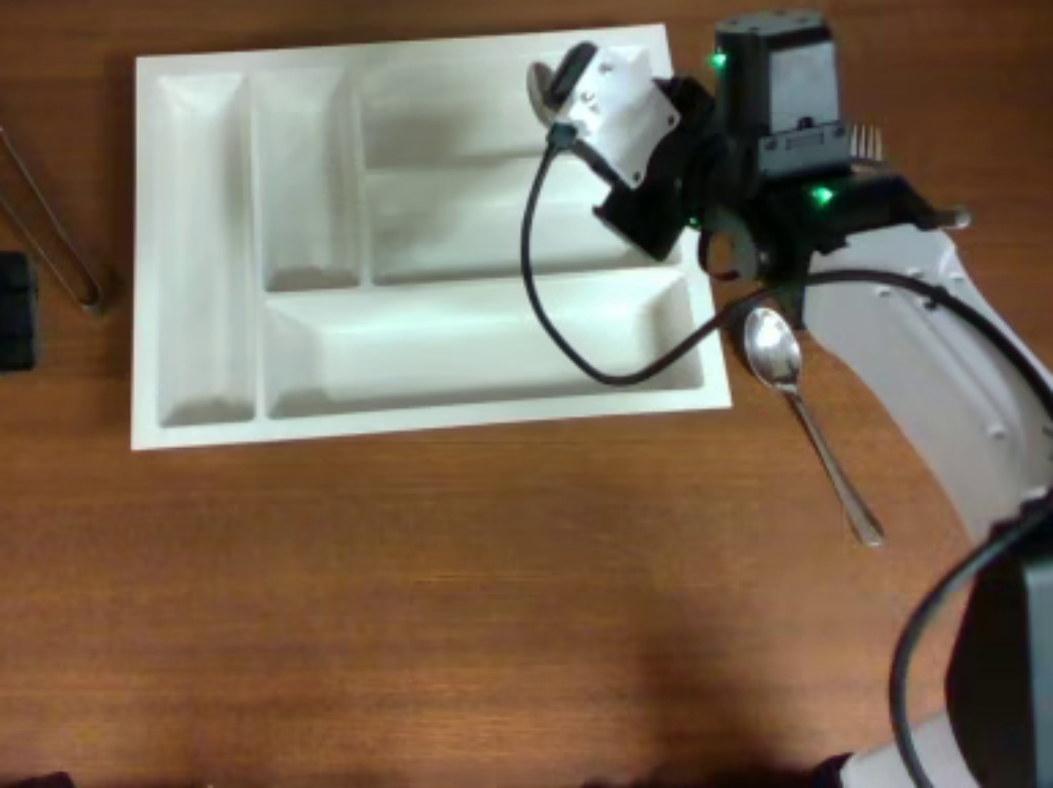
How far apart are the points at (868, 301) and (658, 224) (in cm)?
22.6
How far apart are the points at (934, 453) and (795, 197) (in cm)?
15.0
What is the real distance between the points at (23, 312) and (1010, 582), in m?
0.506
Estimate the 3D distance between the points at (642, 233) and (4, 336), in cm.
38.4
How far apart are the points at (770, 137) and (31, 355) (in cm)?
42.0
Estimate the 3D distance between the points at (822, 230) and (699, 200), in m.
0.129
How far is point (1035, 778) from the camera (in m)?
0.449
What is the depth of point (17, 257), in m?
0.693
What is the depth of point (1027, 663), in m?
0.440
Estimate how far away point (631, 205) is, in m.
0.761
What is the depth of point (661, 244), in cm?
78.2
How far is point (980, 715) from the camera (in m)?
0.481
